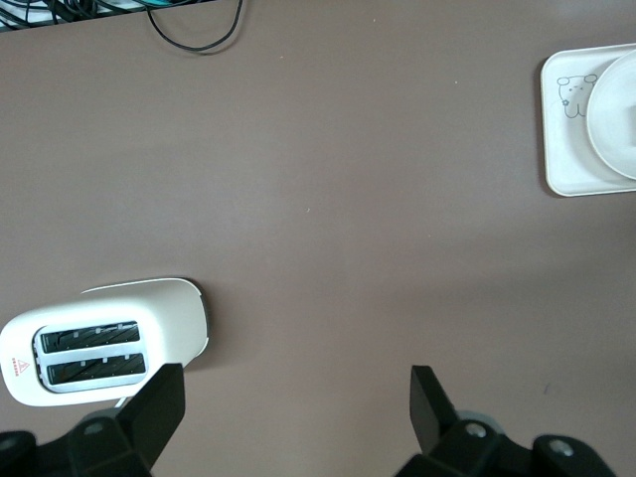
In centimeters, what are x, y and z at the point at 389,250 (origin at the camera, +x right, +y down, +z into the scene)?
(10.9, 1.3, 61.7)

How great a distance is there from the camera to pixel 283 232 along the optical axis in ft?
2.039

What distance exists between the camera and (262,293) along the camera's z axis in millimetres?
628

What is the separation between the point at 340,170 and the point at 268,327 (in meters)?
0.279

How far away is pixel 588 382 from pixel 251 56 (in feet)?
2.466

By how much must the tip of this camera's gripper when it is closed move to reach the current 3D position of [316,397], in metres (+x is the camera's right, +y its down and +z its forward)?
(0.003, 0.192, 0.469)

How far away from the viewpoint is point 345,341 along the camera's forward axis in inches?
24.67

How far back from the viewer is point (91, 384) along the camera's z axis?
494 mm

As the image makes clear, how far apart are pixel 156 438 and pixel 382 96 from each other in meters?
0.582

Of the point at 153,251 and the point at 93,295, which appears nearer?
the point at 93,295

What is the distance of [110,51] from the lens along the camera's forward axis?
617 mm

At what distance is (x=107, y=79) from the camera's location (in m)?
0.619

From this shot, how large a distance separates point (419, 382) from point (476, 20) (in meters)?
0.640

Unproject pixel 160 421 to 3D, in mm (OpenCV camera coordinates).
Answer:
(-54, 60, 128)

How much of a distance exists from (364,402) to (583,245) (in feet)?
1.416

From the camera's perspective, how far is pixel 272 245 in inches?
24.53

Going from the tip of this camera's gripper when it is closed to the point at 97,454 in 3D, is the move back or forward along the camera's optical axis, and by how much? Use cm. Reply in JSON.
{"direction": "back", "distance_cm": 7.3}

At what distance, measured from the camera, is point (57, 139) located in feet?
2.059

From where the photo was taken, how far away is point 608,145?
1.935 ft

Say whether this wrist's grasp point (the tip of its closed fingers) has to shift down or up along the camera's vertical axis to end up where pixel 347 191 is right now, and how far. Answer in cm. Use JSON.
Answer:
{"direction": "up", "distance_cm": 14.4}

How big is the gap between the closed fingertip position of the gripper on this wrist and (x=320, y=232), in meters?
0.462

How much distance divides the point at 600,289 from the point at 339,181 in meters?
0.450

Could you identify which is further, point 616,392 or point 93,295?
point 616,392

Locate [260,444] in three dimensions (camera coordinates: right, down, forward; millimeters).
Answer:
(-101, 338, 641)

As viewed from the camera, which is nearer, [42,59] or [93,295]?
[93,295]
